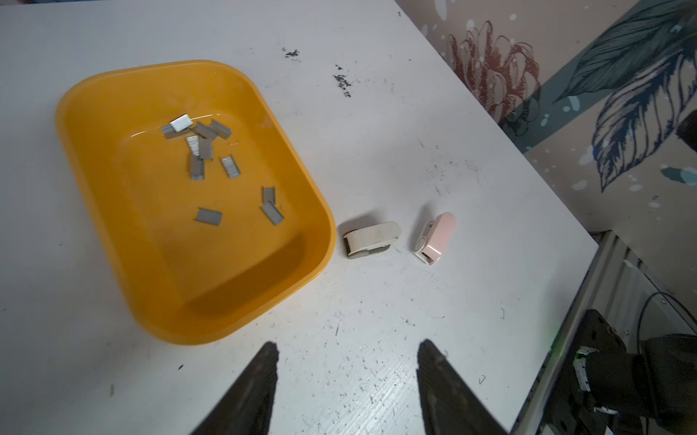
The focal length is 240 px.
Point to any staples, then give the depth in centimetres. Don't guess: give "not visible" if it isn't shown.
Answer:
(205, 149), 28cm
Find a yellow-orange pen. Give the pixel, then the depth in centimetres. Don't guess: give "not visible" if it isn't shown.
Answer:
not visible
